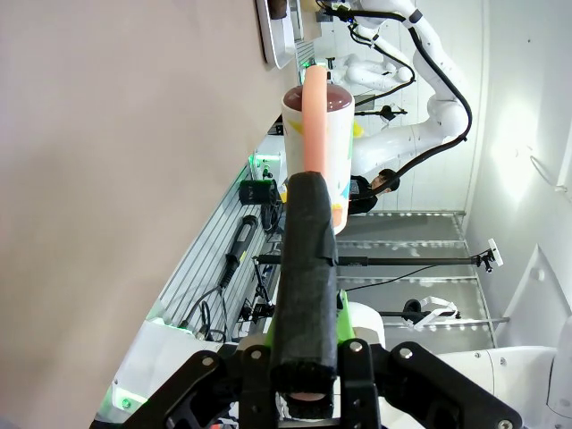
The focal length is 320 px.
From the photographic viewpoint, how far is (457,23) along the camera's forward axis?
2.85 meters

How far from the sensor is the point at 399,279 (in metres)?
3.77

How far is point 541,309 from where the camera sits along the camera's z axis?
2.23 m

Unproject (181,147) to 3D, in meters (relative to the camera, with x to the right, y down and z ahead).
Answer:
(-0.140, -0.105, 0.383)

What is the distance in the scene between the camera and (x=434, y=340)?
3.12 metres

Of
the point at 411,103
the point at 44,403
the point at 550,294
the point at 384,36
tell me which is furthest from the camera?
the point at 411,103

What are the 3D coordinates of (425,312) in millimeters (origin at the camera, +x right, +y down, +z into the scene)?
(720, 439, 1603)

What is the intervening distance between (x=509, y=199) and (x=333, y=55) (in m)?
2.50

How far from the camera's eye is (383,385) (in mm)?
105

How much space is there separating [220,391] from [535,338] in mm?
3245

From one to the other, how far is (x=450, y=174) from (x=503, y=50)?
1956mm

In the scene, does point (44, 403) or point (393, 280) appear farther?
point (393, 280)

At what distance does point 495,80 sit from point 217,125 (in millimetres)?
3910

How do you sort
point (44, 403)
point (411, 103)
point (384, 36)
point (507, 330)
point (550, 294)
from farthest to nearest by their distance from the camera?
point (411, 103) > point (384, 36) > point (507, 330) > point (550, 294) > point (44, 403)

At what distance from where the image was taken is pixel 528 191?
2552 mm

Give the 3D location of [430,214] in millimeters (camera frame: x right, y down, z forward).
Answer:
(2107, -258, 4619)

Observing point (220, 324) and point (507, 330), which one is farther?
point (507, 330)

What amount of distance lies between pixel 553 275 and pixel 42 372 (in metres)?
3.09

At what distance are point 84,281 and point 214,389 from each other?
0.20 metres

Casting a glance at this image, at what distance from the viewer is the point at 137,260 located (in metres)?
0.30

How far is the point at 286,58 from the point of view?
0.84 meters

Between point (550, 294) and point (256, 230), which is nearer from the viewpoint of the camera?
point (256, 230)

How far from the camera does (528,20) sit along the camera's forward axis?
193.7 centimetres
